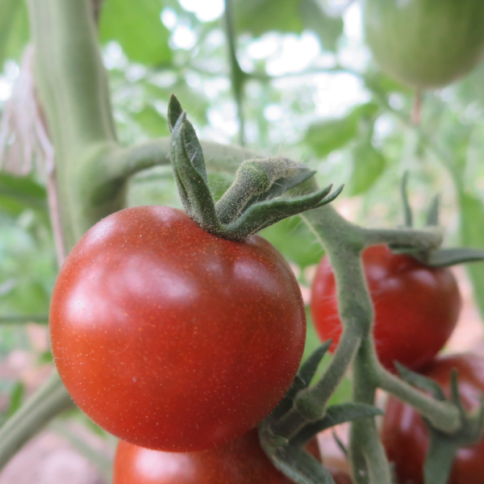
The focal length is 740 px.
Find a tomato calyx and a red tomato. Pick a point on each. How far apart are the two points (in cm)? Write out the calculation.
Tomato calyx: pixel (245, 189), depth: about 10.5 cm
Red tomato: pixel (176, 330), depth: about 9.8 cm
Difference across the image: about 2.1 cm
Depth difference = 10.5 - 9.8 = 0.7 cm
Total distance = sqrt(difference across the image^2 + depth difference^2) = sqrt(2.1^2 + 0.7^2) = 2.2 cm
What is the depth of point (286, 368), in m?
0.104
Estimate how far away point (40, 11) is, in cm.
15.4
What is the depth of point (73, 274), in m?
0.103
